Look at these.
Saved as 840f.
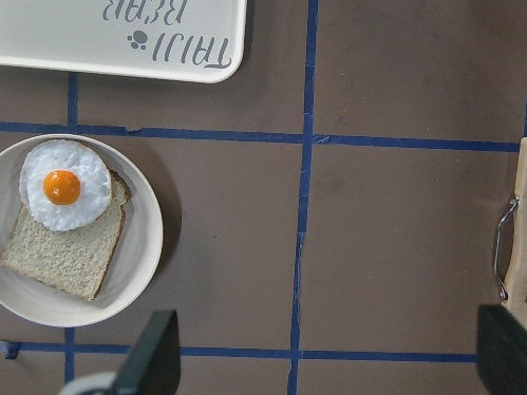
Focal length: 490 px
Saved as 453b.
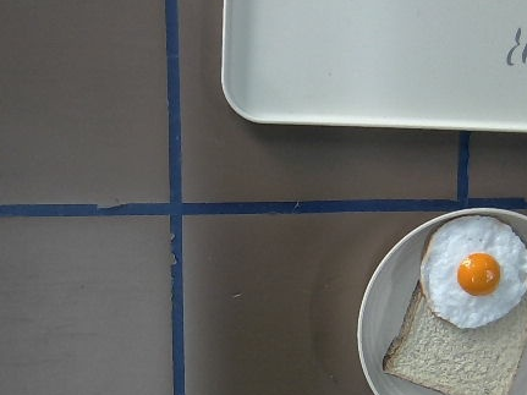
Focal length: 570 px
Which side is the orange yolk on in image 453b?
right
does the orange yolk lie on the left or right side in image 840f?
left
